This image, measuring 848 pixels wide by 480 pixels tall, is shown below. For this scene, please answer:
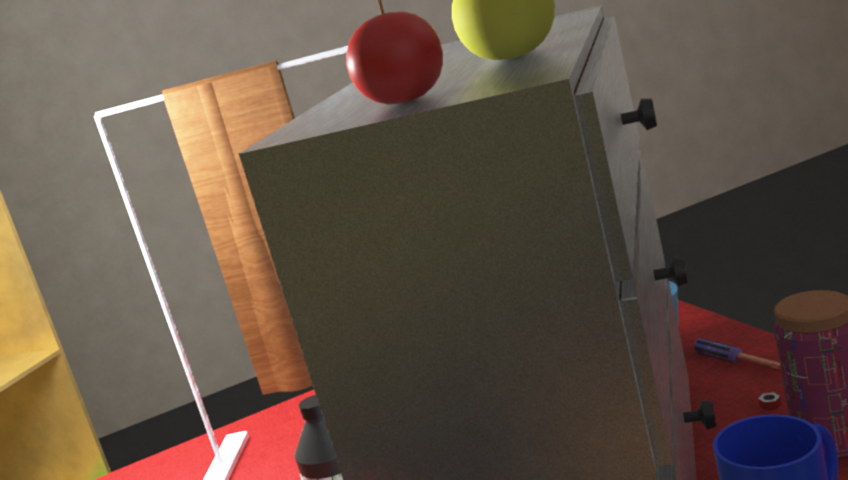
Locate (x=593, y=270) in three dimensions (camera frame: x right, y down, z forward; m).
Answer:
(0.114, 0.020, 0.653)

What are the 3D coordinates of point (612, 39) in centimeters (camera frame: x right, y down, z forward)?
(17.8, -18.9, 91.9)

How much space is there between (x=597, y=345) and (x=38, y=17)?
10.660ft

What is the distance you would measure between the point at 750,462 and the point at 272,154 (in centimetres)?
49.1

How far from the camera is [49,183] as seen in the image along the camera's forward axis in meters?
3.538

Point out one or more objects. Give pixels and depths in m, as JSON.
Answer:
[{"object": "nut", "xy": [769, 401], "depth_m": 1.044}, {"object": "jar", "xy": [815, 359], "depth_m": 0.898}]

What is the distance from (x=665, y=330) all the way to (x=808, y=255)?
3.007 m

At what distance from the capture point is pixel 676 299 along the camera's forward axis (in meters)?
1.201

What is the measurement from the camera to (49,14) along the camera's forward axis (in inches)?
135.67

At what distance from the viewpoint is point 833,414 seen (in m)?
0.910

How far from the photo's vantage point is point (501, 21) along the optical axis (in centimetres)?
75.5

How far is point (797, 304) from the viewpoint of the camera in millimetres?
927

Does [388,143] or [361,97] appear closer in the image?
[388,143]

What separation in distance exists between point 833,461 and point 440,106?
48.1 cm

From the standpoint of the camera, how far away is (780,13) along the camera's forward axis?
4.593 m

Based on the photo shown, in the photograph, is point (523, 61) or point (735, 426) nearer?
point (523, 61)

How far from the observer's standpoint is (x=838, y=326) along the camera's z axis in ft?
2.919

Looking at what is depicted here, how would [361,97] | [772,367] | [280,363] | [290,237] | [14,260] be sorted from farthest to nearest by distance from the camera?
[14,260]
[280,363]
[772,367]
[361,97]
[290,237]
